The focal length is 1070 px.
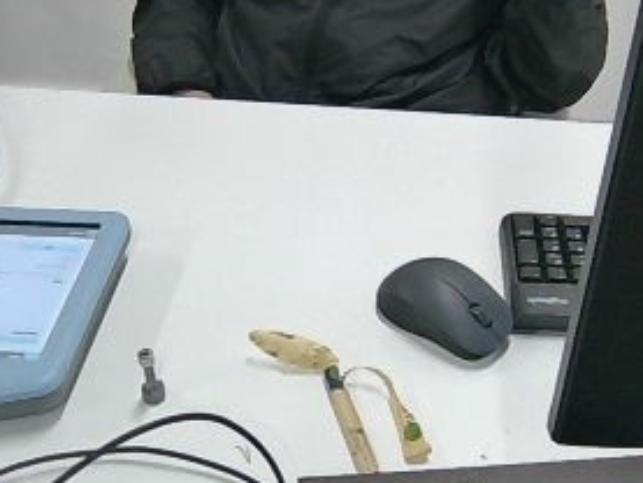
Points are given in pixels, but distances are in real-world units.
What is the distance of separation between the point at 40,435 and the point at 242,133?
41.6cm

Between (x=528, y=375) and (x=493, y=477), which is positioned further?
(x=528, y=375)

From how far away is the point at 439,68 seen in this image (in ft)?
4.243

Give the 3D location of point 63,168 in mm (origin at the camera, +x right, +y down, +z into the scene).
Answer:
(-232, -65, 978)

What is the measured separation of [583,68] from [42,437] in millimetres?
811

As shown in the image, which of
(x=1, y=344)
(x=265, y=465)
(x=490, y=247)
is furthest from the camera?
(x=490, y=247)

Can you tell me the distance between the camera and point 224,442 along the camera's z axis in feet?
2.264

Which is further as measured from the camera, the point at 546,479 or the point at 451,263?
the point at 451,263

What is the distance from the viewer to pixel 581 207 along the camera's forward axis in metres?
0.916

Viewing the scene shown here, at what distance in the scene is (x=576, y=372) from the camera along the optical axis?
46.7cm

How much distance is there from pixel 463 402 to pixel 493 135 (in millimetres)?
372

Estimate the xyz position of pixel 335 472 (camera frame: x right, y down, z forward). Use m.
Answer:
(0.009, 0.146, 0.668)

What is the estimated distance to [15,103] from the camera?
1080 mm

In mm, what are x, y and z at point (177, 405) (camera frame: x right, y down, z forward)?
(-97, 110, 719)

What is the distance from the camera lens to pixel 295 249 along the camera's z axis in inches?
34.13

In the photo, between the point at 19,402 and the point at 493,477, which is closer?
the point at 493,477

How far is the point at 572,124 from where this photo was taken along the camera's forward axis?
40.87 inches

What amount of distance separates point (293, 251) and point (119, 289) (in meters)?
0.141

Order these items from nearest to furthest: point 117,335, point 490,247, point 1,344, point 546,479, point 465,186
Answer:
point 546,479 < point 1,344 < point 117,335 < point 490,247 < point 465,186

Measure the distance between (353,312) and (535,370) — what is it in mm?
142

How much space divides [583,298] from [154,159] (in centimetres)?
61.3

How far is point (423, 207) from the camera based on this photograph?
3.010 feet

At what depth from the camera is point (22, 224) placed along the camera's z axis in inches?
33.33
